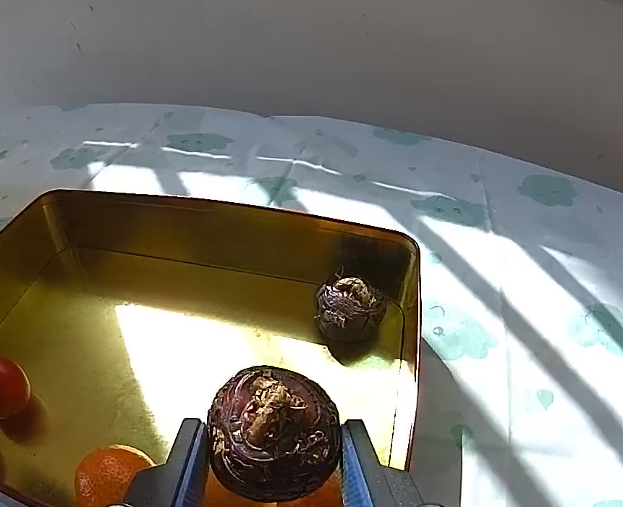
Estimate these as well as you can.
Input: how far is the point at (x=274, y=277) from the point at (x=407, y=65) in real life
Output: 389 millimeters
Input: Which has more distance from the camera: the point at (x=274, y=277) or the point at (x=407, y=65)?
Output: the point at (x=407, y=65)
Input: Could you estimate how far the point at (x=268, y=344) is from the camera?
Output: 227 millimeters
Input: Between the point at (x=574, y=358) and the point at (x=506, y=439), how far is it?
Output: 83 millimeters
Input: Compute the depth of the point at (x=98, y=328) in camera coordinates.
Output: 228 millimeters
Input: Find out if the point at (x=483, y=185) is farther than 670 millimeters from the camera
Return a boolean.
Output: false
Input: Camera distance of the point at (x=574, y=358)?
Output: 232 millimeters
